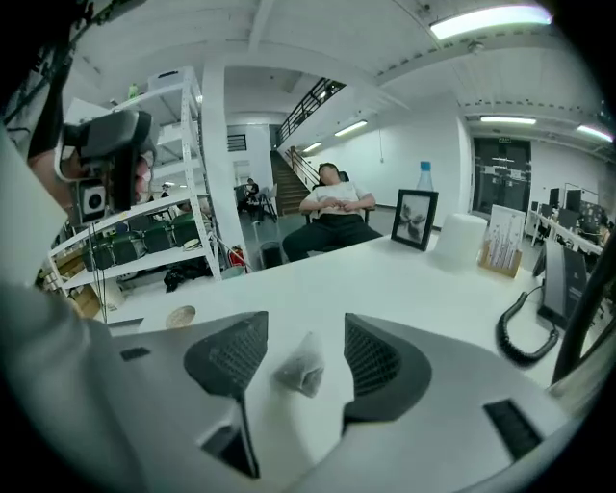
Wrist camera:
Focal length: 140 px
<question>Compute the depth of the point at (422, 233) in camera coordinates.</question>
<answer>approx. 32 cm</answer>
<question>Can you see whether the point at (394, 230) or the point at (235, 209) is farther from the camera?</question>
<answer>the point at (235, 209)</answer>
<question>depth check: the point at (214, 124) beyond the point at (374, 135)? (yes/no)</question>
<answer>no</answer>
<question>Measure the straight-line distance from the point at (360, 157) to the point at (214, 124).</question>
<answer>approx. 413 cm</answer>
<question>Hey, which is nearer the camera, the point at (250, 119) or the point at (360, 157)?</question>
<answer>the point at (360, 157)</answer>
